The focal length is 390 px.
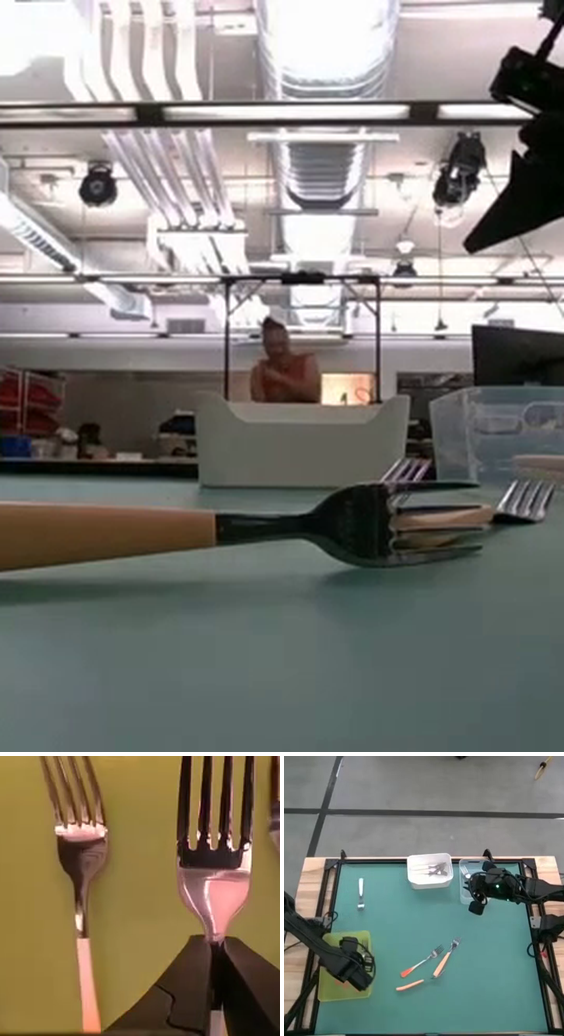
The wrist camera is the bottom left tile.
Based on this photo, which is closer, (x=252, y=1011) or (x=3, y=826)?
(x=252, y=1011)

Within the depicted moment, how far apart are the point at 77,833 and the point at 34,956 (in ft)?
0.181

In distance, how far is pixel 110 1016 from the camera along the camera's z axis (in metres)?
0.161

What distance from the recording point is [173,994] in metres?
0.070

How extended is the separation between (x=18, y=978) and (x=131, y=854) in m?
0.073

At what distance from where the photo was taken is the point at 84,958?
0.159m

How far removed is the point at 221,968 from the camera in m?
0.090

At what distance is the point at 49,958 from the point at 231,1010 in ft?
0.325

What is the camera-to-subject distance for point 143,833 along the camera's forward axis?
0.149m

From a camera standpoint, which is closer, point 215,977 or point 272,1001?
point 272,1001

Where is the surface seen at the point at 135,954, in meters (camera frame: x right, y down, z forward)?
(-0.001, 0.023, 0.156)

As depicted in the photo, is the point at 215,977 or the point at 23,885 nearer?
the point at 215,977

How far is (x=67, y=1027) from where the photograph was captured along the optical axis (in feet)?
0.552

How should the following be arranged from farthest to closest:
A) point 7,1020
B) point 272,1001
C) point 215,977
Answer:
point 7,1020
point 215,977
point 272,1001

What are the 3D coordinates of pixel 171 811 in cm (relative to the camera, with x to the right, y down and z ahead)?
(1.2, -3.2, 14.5)

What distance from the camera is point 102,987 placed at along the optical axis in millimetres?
161

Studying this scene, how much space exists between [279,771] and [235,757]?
1.7 cm

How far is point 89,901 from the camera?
158mm

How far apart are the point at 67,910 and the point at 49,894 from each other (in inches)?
0.39

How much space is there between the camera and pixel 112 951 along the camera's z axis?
15.8cm

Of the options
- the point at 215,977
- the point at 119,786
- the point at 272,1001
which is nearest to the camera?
the point at 272,1001

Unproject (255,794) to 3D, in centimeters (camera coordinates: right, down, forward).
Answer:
(4.2, -3.7, 13.5)

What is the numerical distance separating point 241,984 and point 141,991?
84 millimetres
